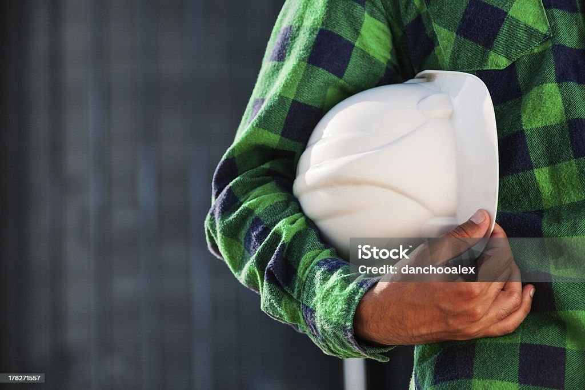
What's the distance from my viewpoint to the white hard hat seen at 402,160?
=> 85.7 centimeters
